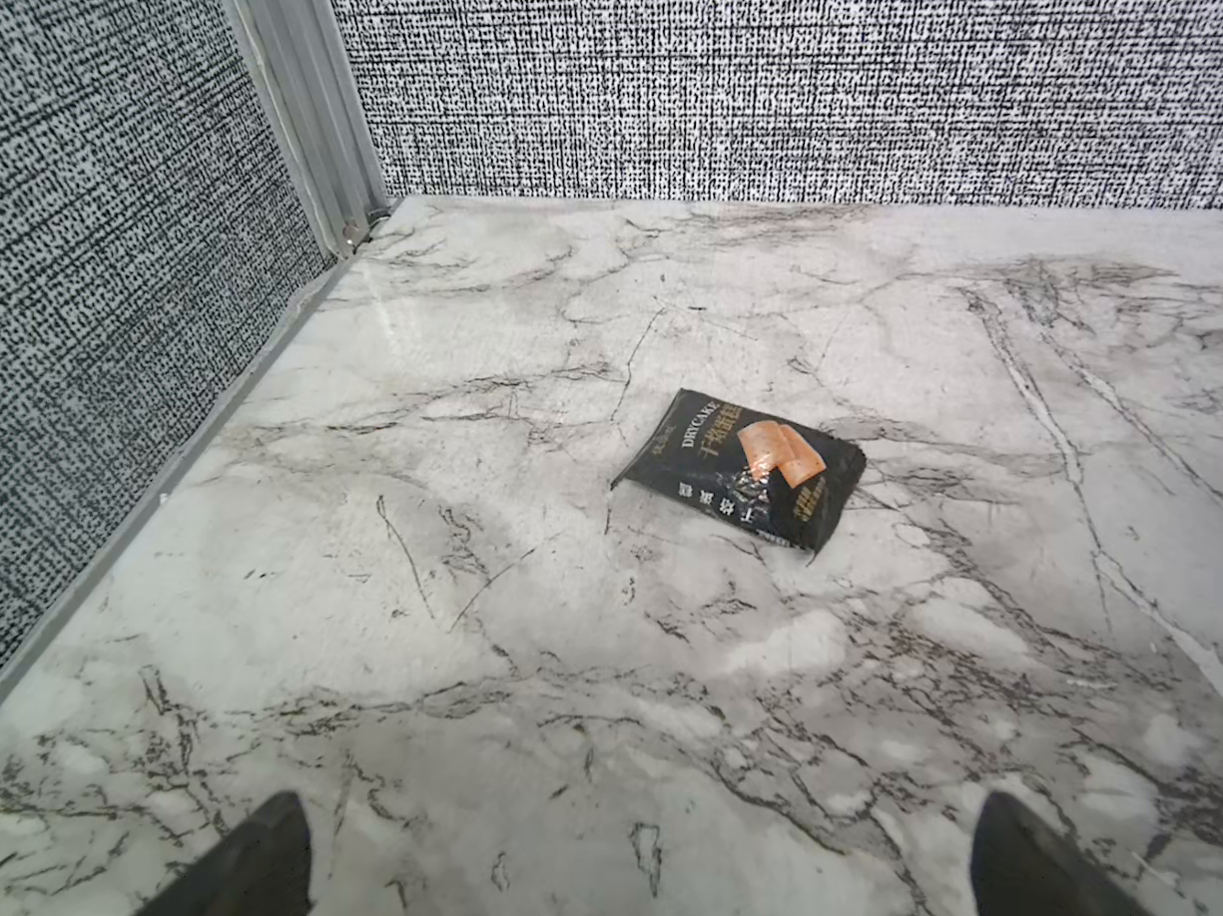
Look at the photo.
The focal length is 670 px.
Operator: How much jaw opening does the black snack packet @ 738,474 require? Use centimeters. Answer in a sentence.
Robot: In reality, the black snack packet @ 738,474 is 3.8 centimeters wide.
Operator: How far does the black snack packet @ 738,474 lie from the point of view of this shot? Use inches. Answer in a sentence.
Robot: The distance between the lens and the black snack packet @ 738,474 is 9.0 inches.
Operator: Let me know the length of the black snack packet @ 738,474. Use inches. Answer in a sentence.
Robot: The true length of the black snack packet @ 738,474, not its pixel size, is 2.8 inches.
